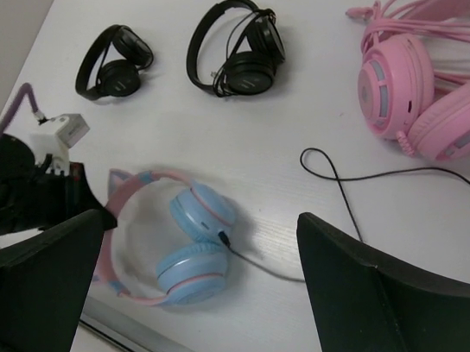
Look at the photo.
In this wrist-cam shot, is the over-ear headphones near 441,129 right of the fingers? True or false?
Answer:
true
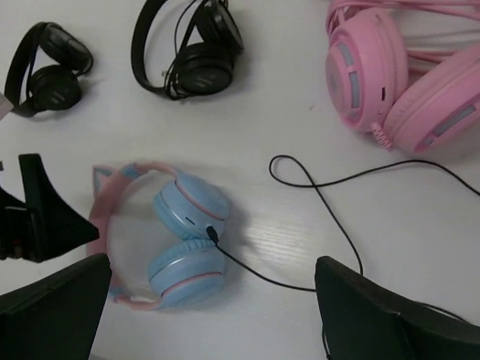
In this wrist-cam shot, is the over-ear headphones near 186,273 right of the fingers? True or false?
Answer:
false
